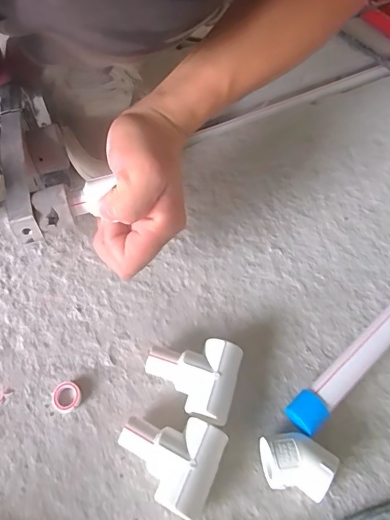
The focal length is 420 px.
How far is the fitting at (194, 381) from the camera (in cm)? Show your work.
Edges: (145, 369), (239, 369)
Physical size ≈ 7.0 cm
Size in the image = 239 − 145 = 94 px
Distance from the camera = focal length × physical size / size in the image = 420 × 7.0 / 94 = 31.3 cm
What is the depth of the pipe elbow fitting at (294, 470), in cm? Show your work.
Edges: (261, 463), (339, 463)
Physical size ≈ 5.1 cm
Size in the image = 339 − 261 = 78 px
Distance from the camera = focal length × physical size / size in the image = 420 × 5.1 / 78 = 27.5 cm
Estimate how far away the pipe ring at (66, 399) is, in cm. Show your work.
Edges: (66, 381), (66, 413)
Physical size ≈ 2.5 cm
Size in the image = 413 − 381 = 32 px
Distance from the camera = focal length × physical size / size in the image = 420 × 2.5 / 32 = 32.8 cm
